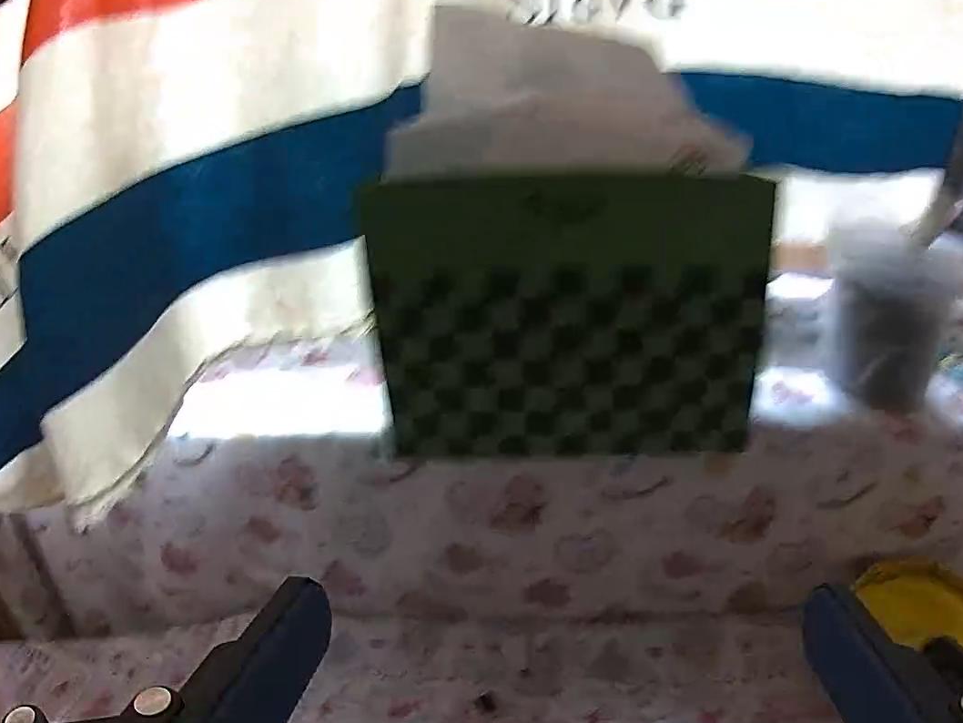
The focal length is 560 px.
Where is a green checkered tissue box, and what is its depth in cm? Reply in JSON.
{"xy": [556, 315], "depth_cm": 22.8}
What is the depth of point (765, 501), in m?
0.305
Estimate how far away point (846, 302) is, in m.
0.293
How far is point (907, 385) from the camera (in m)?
0.291
